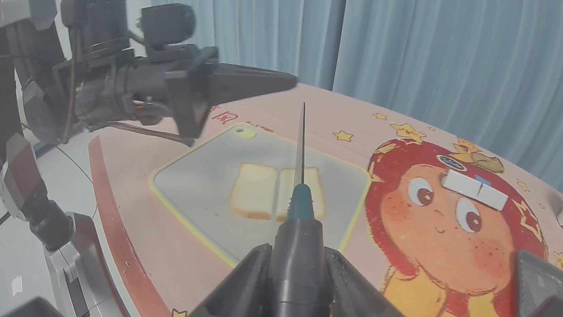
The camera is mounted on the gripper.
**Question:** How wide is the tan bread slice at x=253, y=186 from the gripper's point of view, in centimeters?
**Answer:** 4.8 centimeters

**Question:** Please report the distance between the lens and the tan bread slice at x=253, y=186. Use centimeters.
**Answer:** 20.9 centimeters

